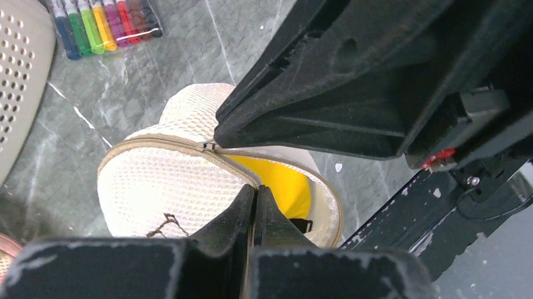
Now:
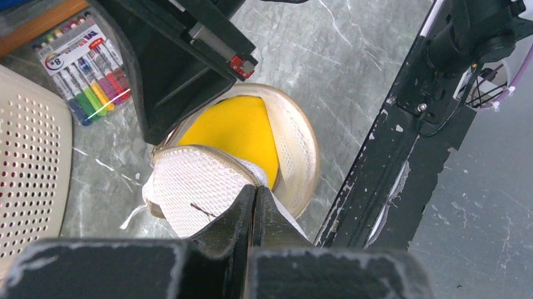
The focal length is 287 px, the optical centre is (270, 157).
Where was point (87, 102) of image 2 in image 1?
[82, 31]
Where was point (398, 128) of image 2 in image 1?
[436, 192]
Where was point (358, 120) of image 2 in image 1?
[398, 169]
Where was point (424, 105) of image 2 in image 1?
[477, 180]
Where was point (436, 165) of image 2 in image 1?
[457, 246]
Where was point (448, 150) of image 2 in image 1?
[477, 234]
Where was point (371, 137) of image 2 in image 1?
[404, 192]
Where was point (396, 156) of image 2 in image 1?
[421, 222]
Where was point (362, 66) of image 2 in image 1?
hidden
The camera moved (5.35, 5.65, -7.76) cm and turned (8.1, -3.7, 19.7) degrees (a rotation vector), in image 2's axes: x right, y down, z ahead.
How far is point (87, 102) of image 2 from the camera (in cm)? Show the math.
In image 1: (82, 31)
Lens distortion: small
Without the rotation = (82, 31) rotated by (-8.1, 3.7, -19.7) degrees = (91, 141)
Disparity in y = 141 − 102 = 39 px
Pixels from centre = 141 − 157 = -16 px
Depth = (focal length × move down − pixels from centre × move ahead) ÷ disparity = (287 × 5.65 − (-16) × (-7.76)) ÷ 39 = (1621.55 − 124.16) ÷ 39 = 1497.39 ÷ 39 = 38.4 cm
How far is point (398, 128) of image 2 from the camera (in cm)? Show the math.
In image 1: (436, 192)
Lens distortion: small
Without the rotation = (436, 192) rotated by (-8.1, 3.7, -19.7) degrees = (473, 170)
Disparity in x = 473 − 398 = 75 px
Pixels from centre = 473 − 270 = 203 px
Depth = (focal length × move right − pixels from centre × move ahead) ÷ disparity = (287 × 5.35 − 203 × (-7.76)) ÷ 75 = (1535.45 − (-1575.28)) ÷ 75 = 3110.73 ÷ 75 = 41.5 cm
